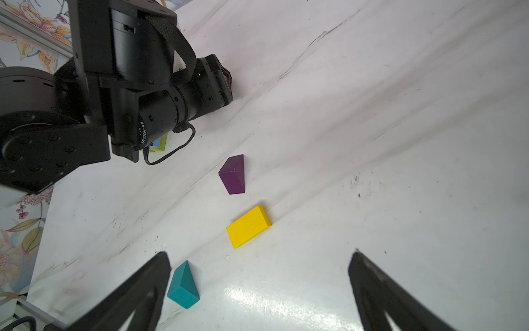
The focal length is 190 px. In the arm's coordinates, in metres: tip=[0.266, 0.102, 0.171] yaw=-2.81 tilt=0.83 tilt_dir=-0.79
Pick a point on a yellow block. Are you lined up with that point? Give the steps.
Yellow block: at (254, 222)
Where the gripper would land if it went straight down: (310, 230)
Offset right in the picture ≈ -0.072 m
Offset up in the picture ≈ 0.009 m
Picture right, in the arm's axes = (cos(yaw), sin(yaw)) = (cos(-2.81), sin(-2.81)) = (-0.946, -0.326)
Picture up, in the arm's axes = (-sin(yaw), cos(yaw)) = (0.326, -0.946)
Move = offset right · picture right + offset up · picture up = -0.072 · (-0.946, -0.326) + 0.009 · (0.326, -0.946) = (0.071, 0.015) m
New position = tip + move = (0.266, 0.102) + (0.071, 0.015) = (0.337, 0.117) m
Length of the move = √(0.071² + 0.015²) = 0.073 m
Lined up (within 0.02 m)? 0.073 ≥ 0.02, so no
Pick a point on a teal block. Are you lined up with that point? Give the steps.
Teal block: at (182, 292)
Where the gripper would land if it went straight down: (310, 230)
Offset right in the picture ≈ -0.188 m
Offset up in the picture ≈ -0.084 m
Picture right, in the arm's axes = (cos(yaw), sin(yaw)) = (cos(-2.81), sin(-2.81)) = (-0.946, -0.326)
Picture up, in the arm's axes = (-sin(yaw), cos(yaw)) = (0.326, -0.946)
Move = offset right · picture right + offset up · picture up = -0.188 · (-0.946, -0.326) + (-0.084) · (0.326, -0.946) = (0.150, 0.141) m
New position = tip + move = (0.266, 0.102) + (0.150, 0.141) = (0.416, 0.243) m
Length of the move = √(0.150² + 0.141²) = 0.206 m
Lined up (within 0.02 m)? 0.206 ≥ 0.02, so no
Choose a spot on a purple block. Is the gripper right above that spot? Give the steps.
Purple block: at (232, 170)
Where the gripper would land if it went straight down: (310, 230)
Offset right in the picture ≈ -0.100 m
Offset up in the picture ≈ 0.077 m
Picture right, in the arm's axes = (cos(yaw), sin(yaw)) = (cos(-2.81), sin(-2.81)) = (-0.946, -0.326)
Picture up, in the arm's axes = (-sin(yaw), cos(yaw)) = (0.326, -0.946)
Move = offset right · picture right + offset up · picture up = -0.100 · (-0.946, -0.326) + 0.077 · (0.326, -0.946) = (0.120, -0.040) m
New position = tip + move = (0.266, 0.102) + (0.120, -0.040) = (0.386, 0.062) m
Length of the move = √(0.120² + (-0.040)²) = 0.126 m
Lined up (within 0.02 m)? 0.126 ≥ 0.02, so no
